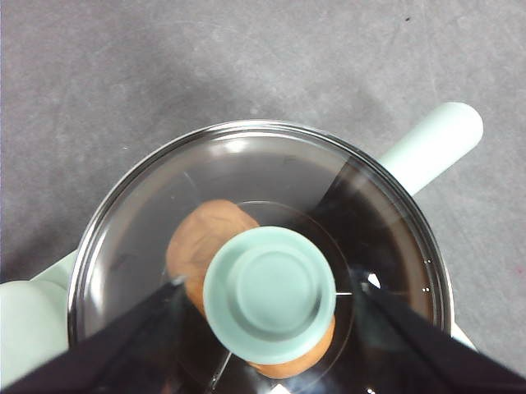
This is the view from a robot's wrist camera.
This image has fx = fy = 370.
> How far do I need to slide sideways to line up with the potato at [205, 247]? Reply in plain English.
The lateral offset of the potato at [205, 247] from the gripper fingertips is 1.2 inches left.
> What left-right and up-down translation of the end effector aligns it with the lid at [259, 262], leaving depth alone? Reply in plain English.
The sideways and vertical offset from the gripper's axis to the lid at [259, 262] is 0.2 inches left and 0.4 inches up.
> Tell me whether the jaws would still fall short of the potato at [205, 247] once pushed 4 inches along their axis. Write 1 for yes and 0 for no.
0
